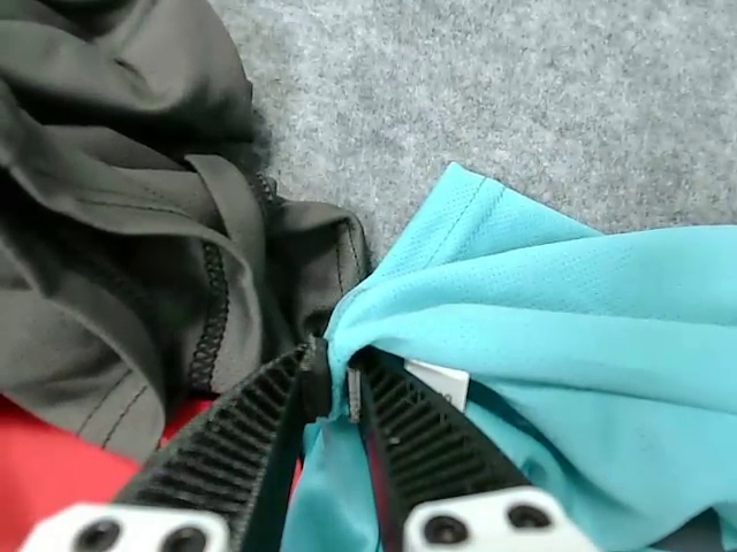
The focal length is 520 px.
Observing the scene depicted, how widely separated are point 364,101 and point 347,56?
18 millimetres

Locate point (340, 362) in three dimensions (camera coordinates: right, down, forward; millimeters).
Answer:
(-4, 23, 127)

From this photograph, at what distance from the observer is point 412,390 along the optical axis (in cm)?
10.9

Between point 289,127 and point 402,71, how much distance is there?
4.5 cm

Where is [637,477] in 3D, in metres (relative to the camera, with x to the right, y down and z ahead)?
(0.074, 0.055, 0.138)

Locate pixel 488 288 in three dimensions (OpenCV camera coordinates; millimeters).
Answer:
(35, 5, 139)

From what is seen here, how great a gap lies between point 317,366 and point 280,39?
0.125 metres

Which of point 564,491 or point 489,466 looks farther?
point 564,491

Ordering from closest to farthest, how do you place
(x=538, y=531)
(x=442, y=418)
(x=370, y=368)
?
(x=538, y=531) < (x=442, y=418) < (x=370, y=368)

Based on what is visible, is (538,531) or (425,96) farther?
(425,96)

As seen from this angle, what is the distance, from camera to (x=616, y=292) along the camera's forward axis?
14.5cm

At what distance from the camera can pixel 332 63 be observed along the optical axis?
0.617 ft

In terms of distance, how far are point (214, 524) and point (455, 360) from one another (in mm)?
75

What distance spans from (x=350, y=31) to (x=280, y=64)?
28 millimetres

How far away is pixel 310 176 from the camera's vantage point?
0.182 metres

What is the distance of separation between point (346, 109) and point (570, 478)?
13.6 cm

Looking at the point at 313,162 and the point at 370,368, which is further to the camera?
the point at 313,162

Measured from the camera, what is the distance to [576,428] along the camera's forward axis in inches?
5.49

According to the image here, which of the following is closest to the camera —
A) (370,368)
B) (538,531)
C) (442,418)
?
(538,531)

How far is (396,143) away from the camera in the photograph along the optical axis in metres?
0.183

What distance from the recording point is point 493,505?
0.246ft

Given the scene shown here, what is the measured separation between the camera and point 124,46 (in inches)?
6.65

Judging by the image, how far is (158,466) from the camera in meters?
0.087
